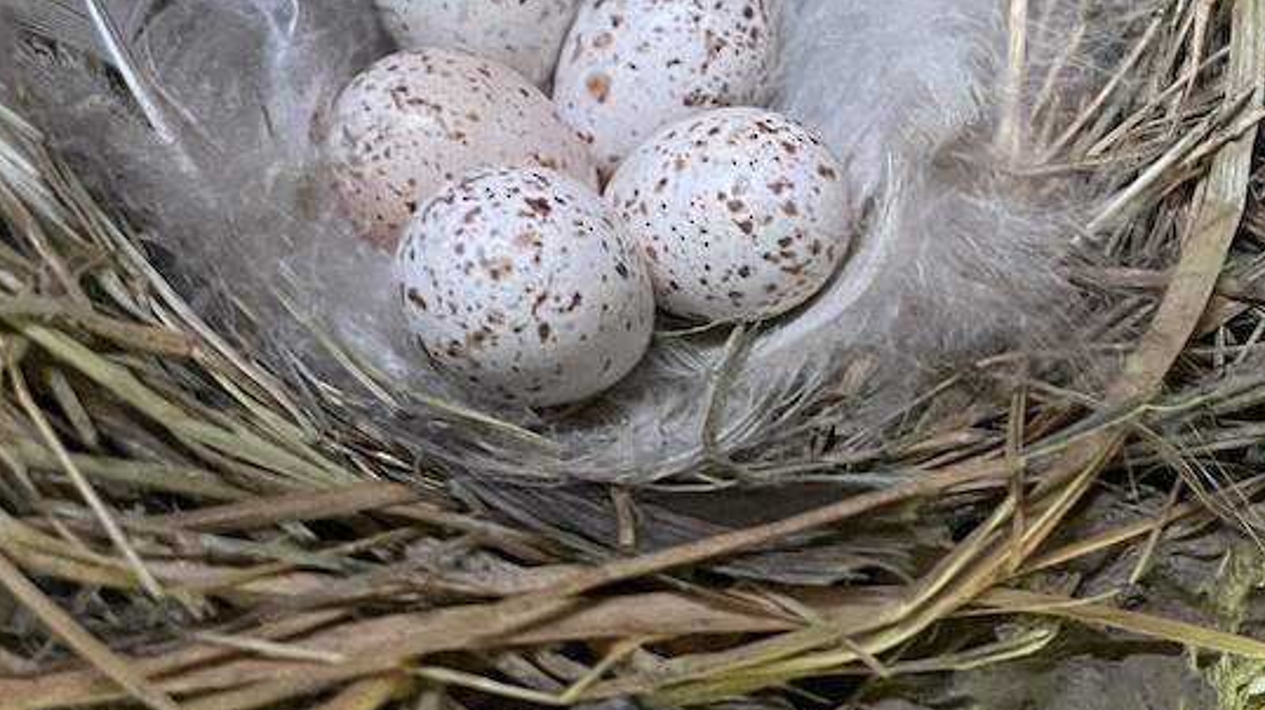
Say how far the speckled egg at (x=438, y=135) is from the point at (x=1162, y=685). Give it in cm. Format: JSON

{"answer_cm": 6.5}

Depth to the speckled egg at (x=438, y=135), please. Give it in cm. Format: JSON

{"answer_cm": 21.4}

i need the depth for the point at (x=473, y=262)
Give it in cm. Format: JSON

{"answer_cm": 20.4}

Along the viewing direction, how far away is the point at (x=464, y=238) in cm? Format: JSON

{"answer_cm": 20.4}

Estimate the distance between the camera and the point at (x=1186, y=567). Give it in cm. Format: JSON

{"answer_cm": 18.9}

